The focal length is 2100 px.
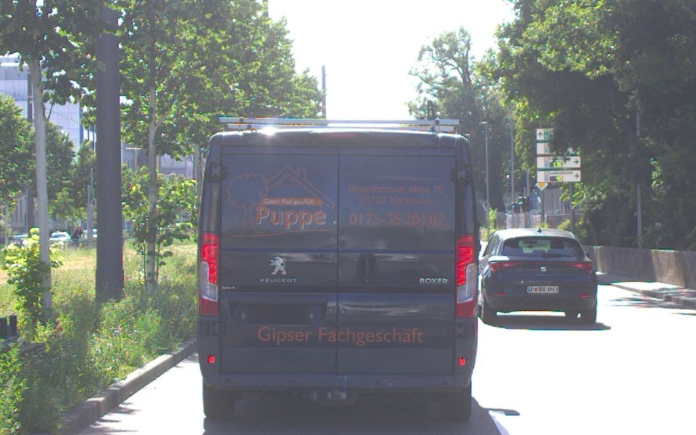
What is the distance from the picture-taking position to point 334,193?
1448 cm

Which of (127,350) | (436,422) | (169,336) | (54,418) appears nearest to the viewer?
(54,418)

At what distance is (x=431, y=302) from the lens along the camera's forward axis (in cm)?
1428

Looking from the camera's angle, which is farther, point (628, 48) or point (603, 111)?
point (603, 111)

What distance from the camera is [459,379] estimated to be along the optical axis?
14480 millimetres

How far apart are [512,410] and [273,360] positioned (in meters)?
2.66

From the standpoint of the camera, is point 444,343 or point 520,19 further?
point 520,19

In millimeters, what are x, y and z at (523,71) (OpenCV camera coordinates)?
(5851, -4852, 70071)

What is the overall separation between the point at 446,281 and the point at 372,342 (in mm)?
691

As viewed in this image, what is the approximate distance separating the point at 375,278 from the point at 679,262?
125 feet

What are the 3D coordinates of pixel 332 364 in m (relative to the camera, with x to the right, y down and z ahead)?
(-0.11, 1.01, 14.48)

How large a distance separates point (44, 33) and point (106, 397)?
27.2ft

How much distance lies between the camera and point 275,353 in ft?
47.4

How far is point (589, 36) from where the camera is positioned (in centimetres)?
5244

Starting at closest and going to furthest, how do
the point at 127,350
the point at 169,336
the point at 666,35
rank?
the point at 127,350
the point at 169,336
the point at 666,35

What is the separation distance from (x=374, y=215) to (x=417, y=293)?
0.61 meters

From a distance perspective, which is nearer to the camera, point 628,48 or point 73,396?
point 73,396

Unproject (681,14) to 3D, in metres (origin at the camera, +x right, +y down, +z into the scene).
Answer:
(8.74, -5.29, 55.14)

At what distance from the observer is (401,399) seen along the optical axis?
1476 centimetres

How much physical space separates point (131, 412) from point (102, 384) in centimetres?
75

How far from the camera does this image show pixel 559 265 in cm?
3071

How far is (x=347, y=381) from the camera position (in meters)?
14.4

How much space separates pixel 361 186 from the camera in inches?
568
